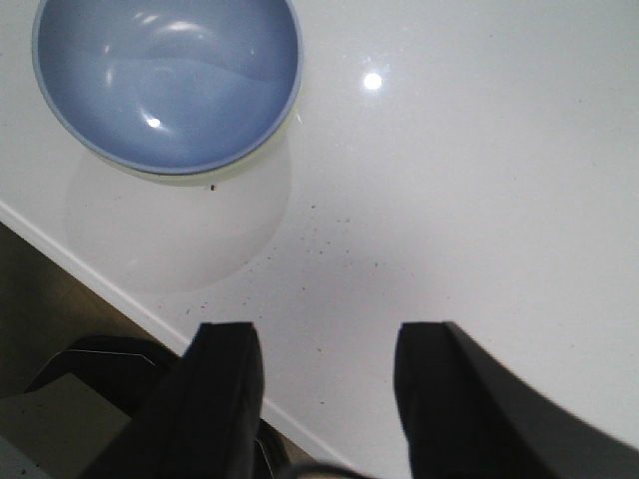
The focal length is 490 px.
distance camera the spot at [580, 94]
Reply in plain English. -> Depth: 33.7 centimetres.
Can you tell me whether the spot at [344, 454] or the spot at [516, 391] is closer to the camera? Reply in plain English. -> I'd say the spot at [516, 391].
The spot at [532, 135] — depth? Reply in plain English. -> It's roughly 32.7 centimetres from the lens.
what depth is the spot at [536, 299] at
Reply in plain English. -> Roughly 29.8 centimetres.
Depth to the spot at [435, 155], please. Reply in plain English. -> Estimated at 32.2 centimetres.
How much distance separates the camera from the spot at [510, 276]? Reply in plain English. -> It's roughly 30.1 centimetres from the lens.
